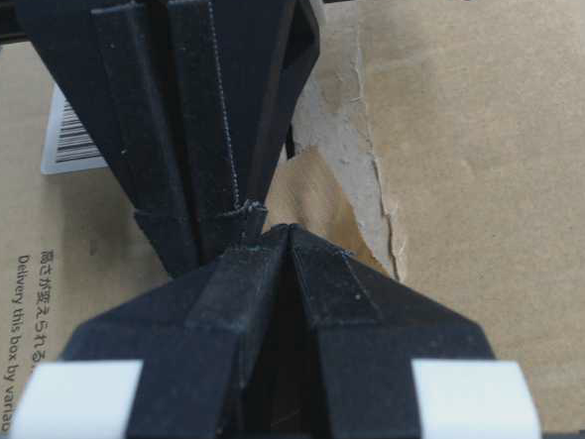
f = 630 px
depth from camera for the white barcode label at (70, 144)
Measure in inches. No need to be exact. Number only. 8
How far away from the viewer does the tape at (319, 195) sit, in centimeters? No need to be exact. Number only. 17
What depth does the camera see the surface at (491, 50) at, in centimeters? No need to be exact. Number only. 17
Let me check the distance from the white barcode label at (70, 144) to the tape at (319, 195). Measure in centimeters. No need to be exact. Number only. 9
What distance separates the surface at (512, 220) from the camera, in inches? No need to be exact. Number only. 6
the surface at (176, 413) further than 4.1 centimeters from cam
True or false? True.
